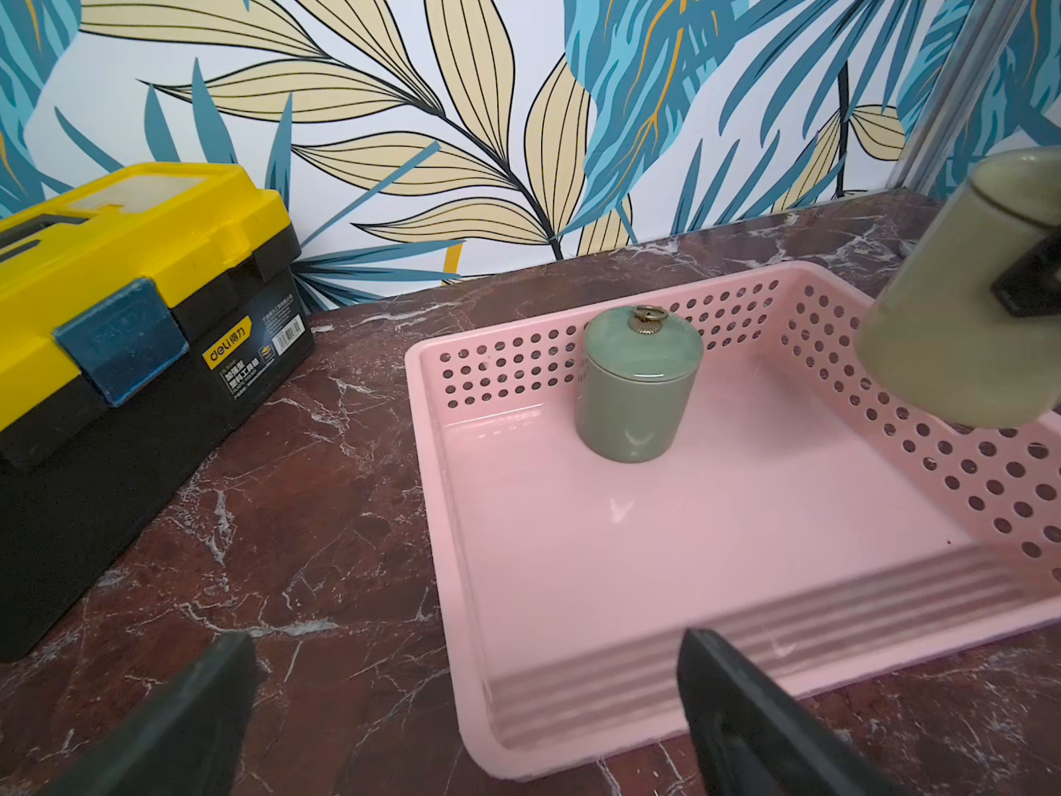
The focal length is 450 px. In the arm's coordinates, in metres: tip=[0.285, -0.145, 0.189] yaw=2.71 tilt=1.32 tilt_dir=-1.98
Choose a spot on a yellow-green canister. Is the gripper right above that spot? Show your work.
Yellow-green canister: pixel (640, 346)
Going straight down, the gripper lands at: (482, 767)
Error right in the picture ~ 0.112 m
Error up in the picture ~ 0.206 m
Picture right, in the arm's axes = (cos(yaw), sin(yaw)) = (cos(2.71), sin(2.71)) = (-0.908, 0.418)
Picture up, in the arm's axes = (-sin(yaw), cos(yaw)) = (-0.418, -0.908)
Move = error right * picture right + error up * picture up = 0.112 * (-0.908, 0.418) + 0.206 * (-0.418, -0.908) = (-0.188, -0.140) m
Goal = tip + move = (0.285, -0.145) + (-0.188, -0.140) = (0.097, -0.285) m
Length of the move = sqrt((-0.188)**2 + (-0.140)**2) = 0.234 m
Lined up (within 0.02 m)? 0.234 >= 0.02, so no
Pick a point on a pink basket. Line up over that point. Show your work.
Pink basket: pixel (866, 540)
Going straight down, the gripper lands at: (482, 767)
Error right in the picture ~ 0.247 m
Error up in the picture ~ 0.119 m
Picture right, in the arm's axes = (cos(yaw), sin(yaw)) = (cos(2.71), sin(2.71)) = (-0.908, 0.418)
Picture up, in the arm's axes = (-sin(yaw), cos(yaw)) = (-0.418, -0.908)
Move = error right * picture right + error up * picture up = 0.247 * (-0.908, 0.418) + 0.119 * (-0.418, -0.908) = (-0.274, -0.005) m
Goal = tip + move = (0.285, -0.145) + (-0.274, -0.005) = (0.011, -0.150) m
Length of the move = sqrt((-0.274)**2 + (-0.005)**2) = 0.274 m
Lined up before moving (within 0.02 m)? 0.274 >= 0.02, so no
